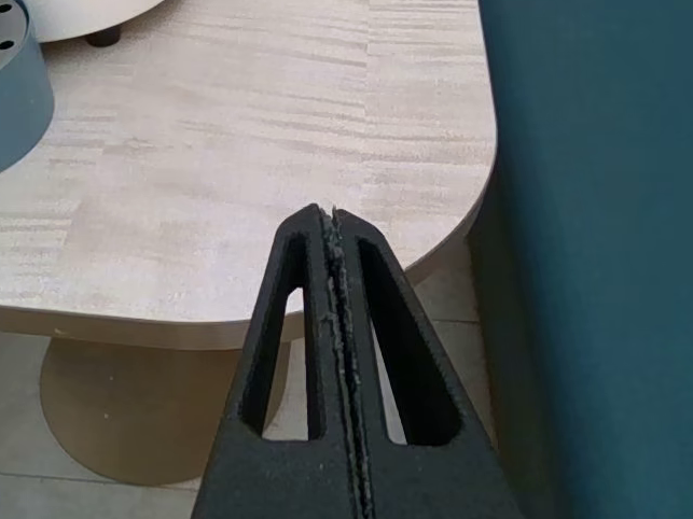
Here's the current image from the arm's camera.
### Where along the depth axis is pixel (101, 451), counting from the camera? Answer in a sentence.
The camera is 41.2 inches from pixel (101, 451).

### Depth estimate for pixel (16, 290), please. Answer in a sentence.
The depth is 11.1 inches.

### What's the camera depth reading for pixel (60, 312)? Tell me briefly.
Around 11.0 inches.

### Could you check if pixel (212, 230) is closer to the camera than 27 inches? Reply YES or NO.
YES

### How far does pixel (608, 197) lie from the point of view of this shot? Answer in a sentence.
It's about 30.8 inches away.

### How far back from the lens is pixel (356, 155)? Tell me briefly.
Maybe 13.9 inches.

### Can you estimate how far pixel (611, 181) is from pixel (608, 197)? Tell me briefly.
Straight line: 1.0 inches.

